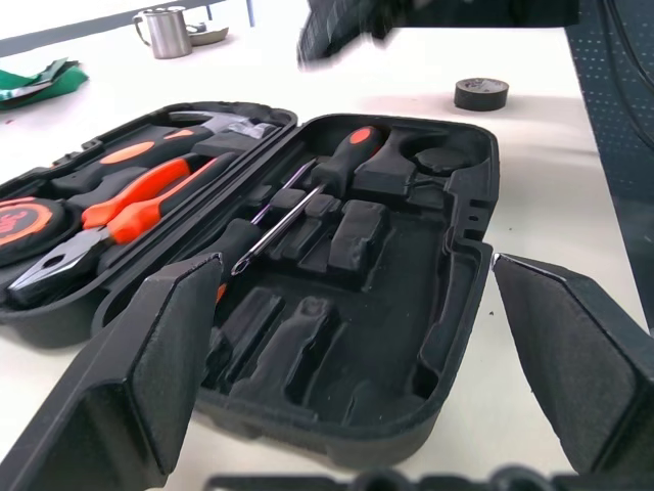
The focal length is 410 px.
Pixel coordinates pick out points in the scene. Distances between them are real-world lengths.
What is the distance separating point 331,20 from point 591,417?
0.649 feet

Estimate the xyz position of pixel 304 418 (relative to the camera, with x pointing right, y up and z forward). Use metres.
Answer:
(-0.006, -0.050, 0.119)

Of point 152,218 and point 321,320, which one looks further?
point 152,218

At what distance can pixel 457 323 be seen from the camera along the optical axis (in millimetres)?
145

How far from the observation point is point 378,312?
17.6 centimetres

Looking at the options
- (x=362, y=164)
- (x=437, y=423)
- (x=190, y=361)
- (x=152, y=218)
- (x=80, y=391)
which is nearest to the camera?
(x=80, y=391)

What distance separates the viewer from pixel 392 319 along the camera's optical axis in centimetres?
17.2

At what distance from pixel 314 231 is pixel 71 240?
119 mm

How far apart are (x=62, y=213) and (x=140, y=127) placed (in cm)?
13.3

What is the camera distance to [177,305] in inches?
2.93

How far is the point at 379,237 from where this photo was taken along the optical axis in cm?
20.5

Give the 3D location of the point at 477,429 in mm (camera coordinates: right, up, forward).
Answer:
(51, -61, 136)

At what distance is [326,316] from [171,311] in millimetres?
94

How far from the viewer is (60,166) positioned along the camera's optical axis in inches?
10.40

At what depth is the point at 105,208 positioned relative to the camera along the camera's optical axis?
213 mm

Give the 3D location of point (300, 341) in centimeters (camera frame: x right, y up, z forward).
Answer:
(-0.9, -3.4, 14.8)

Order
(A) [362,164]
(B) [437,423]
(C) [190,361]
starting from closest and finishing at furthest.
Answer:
(C) [190,361], (B) [437,423], (A) [362,164]

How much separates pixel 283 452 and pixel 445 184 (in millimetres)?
172

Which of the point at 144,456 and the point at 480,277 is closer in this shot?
the point at 144,456

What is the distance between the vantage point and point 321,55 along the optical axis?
20.4cm

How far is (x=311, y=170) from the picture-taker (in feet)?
0.887

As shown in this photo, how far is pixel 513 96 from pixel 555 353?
0.407 m

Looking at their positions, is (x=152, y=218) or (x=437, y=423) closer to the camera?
(x=437, y=423)
